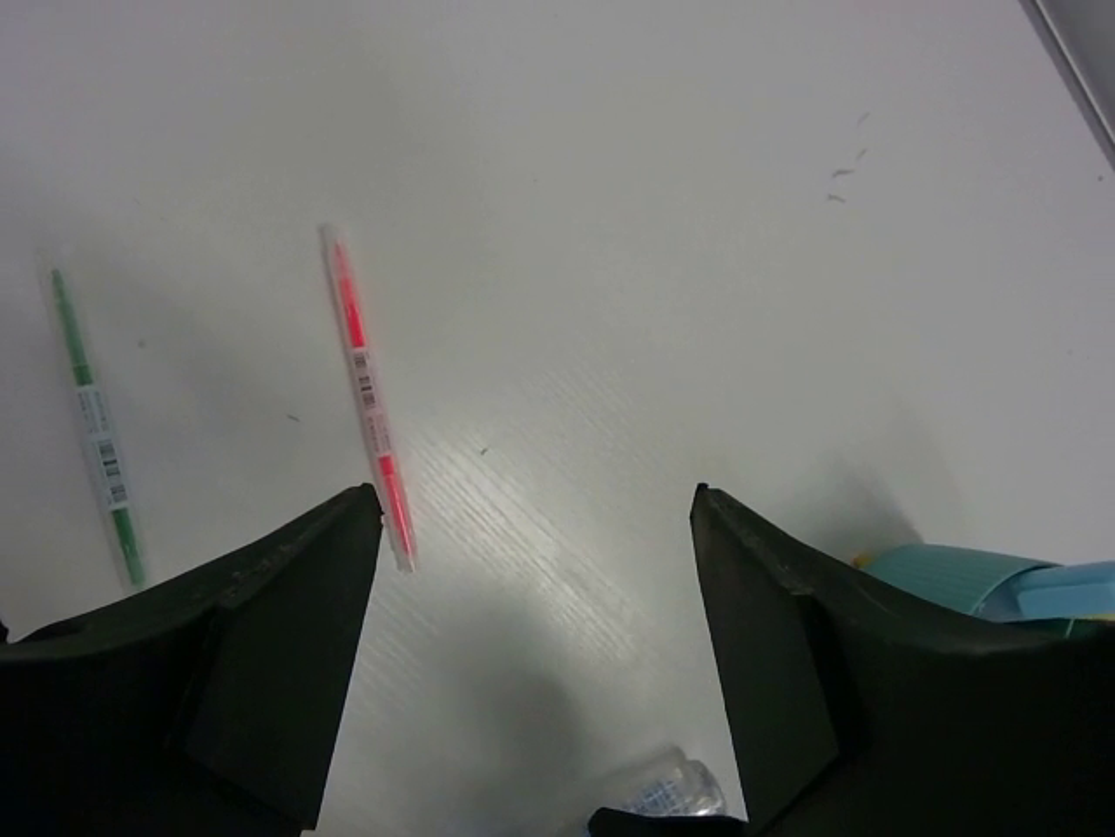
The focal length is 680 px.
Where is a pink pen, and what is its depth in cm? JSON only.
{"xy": [366, 412], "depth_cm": 29.5}
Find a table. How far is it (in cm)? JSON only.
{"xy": [610, 210], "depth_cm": 34.3}
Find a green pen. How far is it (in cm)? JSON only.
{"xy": [96, 436], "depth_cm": 25.7}
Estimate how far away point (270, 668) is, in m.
0.095
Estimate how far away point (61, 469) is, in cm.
25.4
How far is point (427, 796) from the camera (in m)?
0.302
